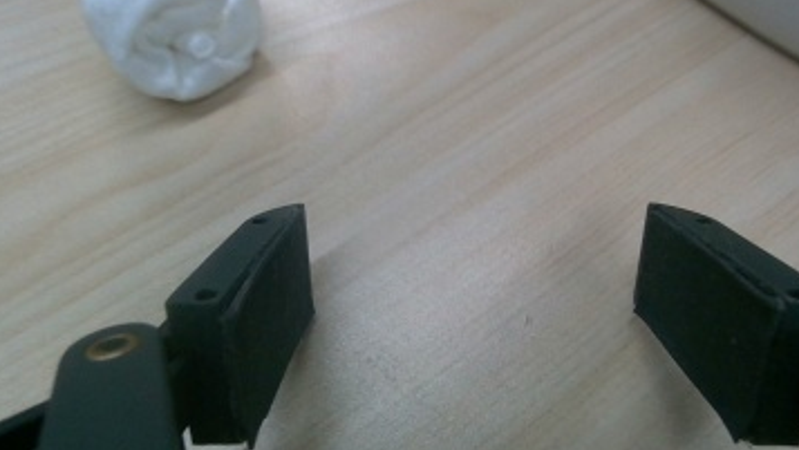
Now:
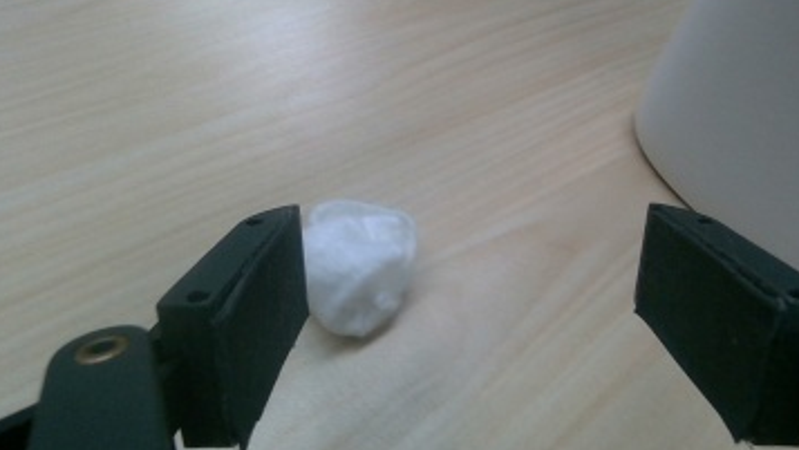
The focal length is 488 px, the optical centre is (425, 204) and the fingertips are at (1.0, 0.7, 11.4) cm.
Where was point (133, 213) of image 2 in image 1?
out of view
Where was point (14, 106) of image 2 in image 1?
out of view
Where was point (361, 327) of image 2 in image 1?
[179, 88]
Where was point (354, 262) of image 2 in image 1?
out of view
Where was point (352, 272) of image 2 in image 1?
out of view
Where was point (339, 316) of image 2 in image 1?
[131, 61]
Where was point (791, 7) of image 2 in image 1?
out of view
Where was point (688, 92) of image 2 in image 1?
out of view
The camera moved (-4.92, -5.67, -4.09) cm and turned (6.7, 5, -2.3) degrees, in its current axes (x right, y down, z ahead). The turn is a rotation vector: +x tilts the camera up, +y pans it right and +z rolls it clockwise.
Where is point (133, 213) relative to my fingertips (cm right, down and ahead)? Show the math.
Same point in image 1: out of view, so can't triangulate
Depth by eye ≈ 18.6 cm
Right of the camera ≈ -11.3 cm
Down from the camera ≈ 0.4 cm
From the fingertips = (right, down, depth) - fingertips = (-11.3, 0.4, 18.6) - (1.0, 0.7, 11.4) = (-12.3, -0.3, 7.2) cm
Between the fingers? no
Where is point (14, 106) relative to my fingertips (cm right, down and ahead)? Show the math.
Same point in image 1: out of view, so can't triangulate
Depth by eye ≈ 21.1 cm
Right of the camera ≈ -18.0 cm
Down from the camera ≈ -4.3 cm
From the fingertips = (right, down, depth) - fingertips = (-18.0, -4.3, 21.1) - (1.0, 0.7, 11.4) = (-19.0, -5.0, 9.7) cm
Between the fingers? no
